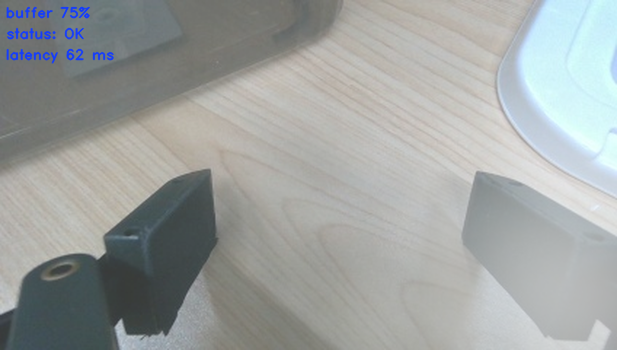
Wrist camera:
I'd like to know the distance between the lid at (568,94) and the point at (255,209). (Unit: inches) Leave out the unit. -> 5
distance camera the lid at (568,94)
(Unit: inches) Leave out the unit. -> 4
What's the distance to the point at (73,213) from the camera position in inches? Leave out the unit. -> 4
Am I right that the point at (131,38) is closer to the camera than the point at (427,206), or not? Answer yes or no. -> no
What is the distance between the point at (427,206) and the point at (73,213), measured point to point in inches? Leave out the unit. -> 5
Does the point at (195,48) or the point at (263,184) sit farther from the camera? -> point at (195,48)
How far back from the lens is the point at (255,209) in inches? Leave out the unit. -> 4
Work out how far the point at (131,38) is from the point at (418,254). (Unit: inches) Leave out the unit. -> 6
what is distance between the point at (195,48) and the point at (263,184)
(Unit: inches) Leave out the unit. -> 3
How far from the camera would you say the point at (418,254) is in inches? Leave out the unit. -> 4
